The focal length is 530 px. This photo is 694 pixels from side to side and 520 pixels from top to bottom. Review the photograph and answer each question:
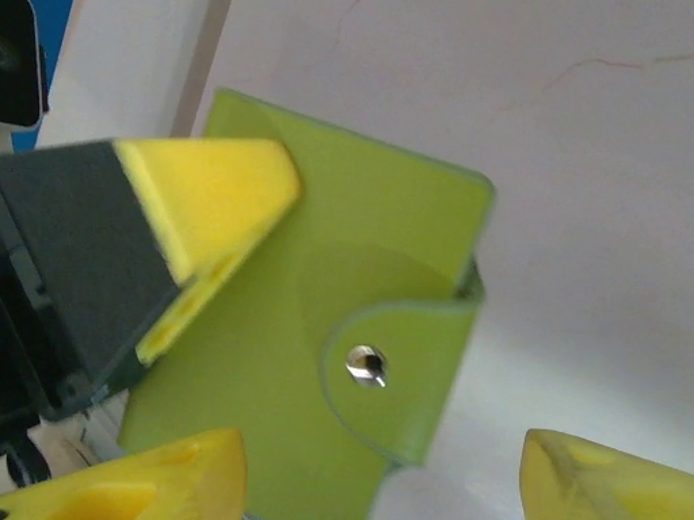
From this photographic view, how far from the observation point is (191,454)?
82 millimetres

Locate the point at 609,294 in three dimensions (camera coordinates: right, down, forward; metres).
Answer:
(0.151, 0.020, 0.299)

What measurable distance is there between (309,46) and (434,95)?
0.515 feet

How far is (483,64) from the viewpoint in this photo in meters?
0.371

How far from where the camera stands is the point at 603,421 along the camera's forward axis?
0.292 meters

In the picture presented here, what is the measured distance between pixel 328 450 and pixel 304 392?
1.6 centimetres

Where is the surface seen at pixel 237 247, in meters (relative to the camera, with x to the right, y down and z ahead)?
(-0.025, -0.003, 0.127)

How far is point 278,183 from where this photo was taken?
0.130m

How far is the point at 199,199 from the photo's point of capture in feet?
0.399

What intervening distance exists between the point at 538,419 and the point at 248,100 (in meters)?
0.267

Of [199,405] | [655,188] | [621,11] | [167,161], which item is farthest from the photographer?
[621,11]

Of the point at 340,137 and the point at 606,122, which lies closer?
the point at 340,137

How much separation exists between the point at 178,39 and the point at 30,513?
63.1 centimetres

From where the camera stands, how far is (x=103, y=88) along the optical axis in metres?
0.573

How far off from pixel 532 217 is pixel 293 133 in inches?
9.47

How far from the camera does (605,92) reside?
0.314 meters

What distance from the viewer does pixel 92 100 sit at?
0.570 metres

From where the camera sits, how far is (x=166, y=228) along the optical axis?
0.386 feet

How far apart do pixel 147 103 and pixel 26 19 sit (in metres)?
0.468

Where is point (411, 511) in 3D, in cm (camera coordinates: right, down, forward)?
(4.5, 17.6, 36.7)

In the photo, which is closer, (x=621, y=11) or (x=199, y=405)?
(x=199, y=405)

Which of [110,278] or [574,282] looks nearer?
[110,278]

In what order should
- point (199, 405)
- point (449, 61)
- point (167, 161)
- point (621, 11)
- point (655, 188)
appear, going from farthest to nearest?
point (449, 61) → point (621, 11) → point (655, 188) → point (199, 405) → point (167, 161)
